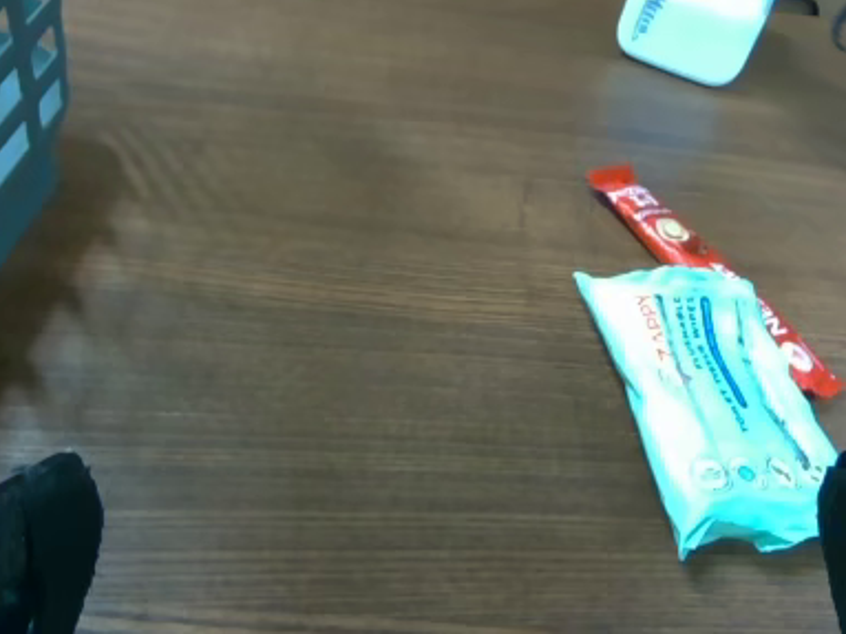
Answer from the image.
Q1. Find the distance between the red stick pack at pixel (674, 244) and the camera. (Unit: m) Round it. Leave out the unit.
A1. 0.35

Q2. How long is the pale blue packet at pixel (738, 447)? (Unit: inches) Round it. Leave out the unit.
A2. 5

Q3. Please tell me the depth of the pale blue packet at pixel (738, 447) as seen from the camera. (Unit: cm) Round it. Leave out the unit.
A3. 25

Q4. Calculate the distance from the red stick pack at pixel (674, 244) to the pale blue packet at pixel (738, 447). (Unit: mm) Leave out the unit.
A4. 119

